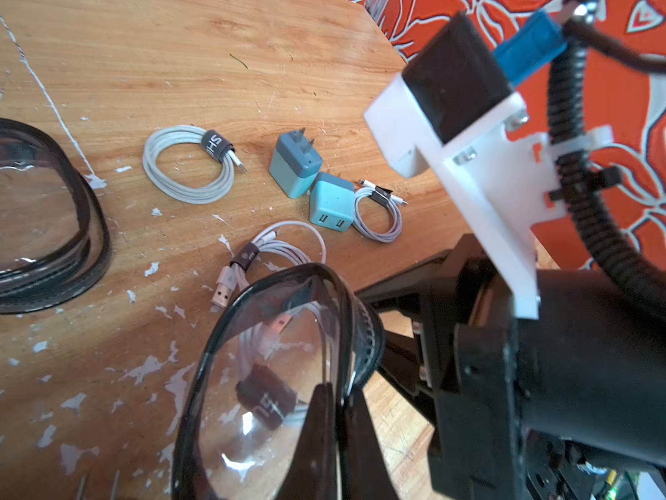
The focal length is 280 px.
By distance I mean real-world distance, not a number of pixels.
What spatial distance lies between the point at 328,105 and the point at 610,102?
1.445 ft

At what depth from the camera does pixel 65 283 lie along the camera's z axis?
6.48 inches

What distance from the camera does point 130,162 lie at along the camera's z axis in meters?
0.23

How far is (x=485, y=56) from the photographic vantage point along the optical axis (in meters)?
0.09

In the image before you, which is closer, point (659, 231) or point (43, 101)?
point (43, 101)

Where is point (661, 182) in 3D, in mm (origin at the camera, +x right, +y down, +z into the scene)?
(491, -94, 393)

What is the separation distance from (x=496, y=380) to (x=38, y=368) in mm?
220

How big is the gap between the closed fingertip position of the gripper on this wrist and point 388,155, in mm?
87

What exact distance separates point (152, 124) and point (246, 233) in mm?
126

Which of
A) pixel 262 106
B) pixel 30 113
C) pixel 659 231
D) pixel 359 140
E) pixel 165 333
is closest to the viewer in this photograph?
pixel 165 333

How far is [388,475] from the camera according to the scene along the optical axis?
0.206ft

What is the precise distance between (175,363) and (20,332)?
3.08 inches

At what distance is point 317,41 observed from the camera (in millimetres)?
451

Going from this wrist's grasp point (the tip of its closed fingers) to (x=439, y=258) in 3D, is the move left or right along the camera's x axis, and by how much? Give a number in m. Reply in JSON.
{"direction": "right", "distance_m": 0.049}

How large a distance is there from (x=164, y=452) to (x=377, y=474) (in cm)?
15.6

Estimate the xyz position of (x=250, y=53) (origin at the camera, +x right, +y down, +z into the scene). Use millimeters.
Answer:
(-105, -237, 359)

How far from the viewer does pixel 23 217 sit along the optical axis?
185mm

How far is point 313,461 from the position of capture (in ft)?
0.22

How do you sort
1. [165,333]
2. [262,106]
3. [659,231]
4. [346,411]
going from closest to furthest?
[346,411], [165,333], [262,106], [659,231]

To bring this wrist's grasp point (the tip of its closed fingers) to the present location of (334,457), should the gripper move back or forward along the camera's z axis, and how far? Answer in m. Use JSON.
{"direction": "back", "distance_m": 0.028}

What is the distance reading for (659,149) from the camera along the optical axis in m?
0.39

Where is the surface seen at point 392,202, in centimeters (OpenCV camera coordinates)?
(7.2, -5.4, 33.2)

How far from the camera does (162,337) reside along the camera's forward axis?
186 mm

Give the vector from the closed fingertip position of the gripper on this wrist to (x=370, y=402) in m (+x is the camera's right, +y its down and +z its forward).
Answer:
(0.026, 0.065, 0.127)

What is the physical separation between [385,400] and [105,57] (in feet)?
1.25

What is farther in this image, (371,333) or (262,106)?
(262,106)

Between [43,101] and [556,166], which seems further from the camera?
[43,101]
